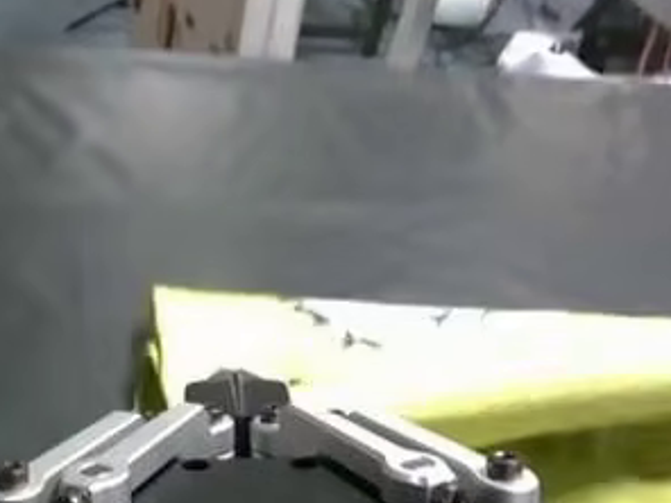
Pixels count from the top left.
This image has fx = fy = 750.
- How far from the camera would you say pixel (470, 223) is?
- About 49.6 cm from the camera.
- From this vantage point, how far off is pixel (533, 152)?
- I'd estimate 59.3 cm.
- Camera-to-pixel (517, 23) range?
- Roughly 327.2 cm from the viewpoint.
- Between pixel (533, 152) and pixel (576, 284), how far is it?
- Close to 15.1 cm.
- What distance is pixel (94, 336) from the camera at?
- Depth: 33.7 cm.
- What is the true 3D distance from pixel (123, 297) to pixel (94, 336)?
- Best guess: 3.0 cm.
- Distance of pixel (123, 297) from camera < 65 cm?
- yes
